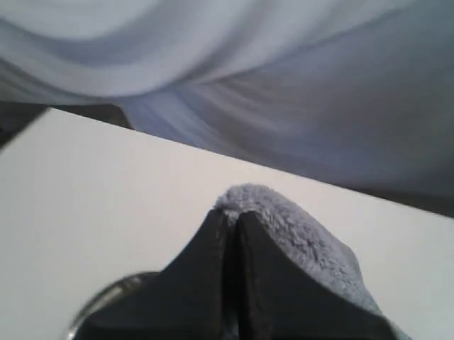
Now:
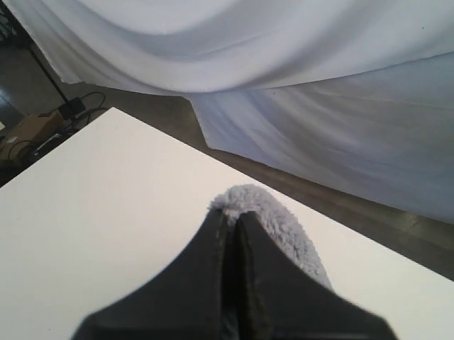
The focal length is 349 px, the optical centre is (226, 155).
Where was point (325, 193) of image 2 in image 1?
hidden
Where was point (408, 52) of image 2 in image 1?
[304, 43]
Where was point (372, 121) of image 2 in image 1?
[285, 104]
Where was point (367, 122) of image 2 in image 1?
[280, 106]
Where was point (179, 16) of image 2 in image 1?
[107, 24]
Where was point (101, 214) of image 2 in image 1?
[61, 195]
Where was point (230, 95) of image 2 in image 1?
[160, 97]
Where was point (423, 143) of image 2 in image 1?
[325, 117]
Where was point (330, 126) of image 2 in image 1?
[252, 114]
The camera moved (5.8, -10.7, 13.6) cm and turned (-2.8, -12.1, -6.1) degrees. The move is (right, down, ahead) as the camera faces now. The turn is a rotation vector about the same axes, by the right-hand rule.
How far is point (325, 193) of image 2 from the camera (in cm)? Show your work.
Same point in image 1: hidden, so can't triangulate
Depth ~ 159.4 cm
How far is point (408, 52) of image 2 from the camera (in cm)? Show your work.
Same point in image 1: (304, 43)
Lens distortion: small
Corrected for the turn = (304, 43) rotated by (2.8, 12.1, 6.1) degrees = (403, 28)
Disparity in y = 28 - 52 = -24 px
Pixels from centre = 28 - 155 = -127 px
Depth = (focal length * move down - pixels from centre * move ahead) / disparity = (349 * (-10.7) - (-127) * 13.6) / (-24) = (-3734.3 - (-1727.2)) / (-24) = -2007.1 / (-24) = 83.6 cm
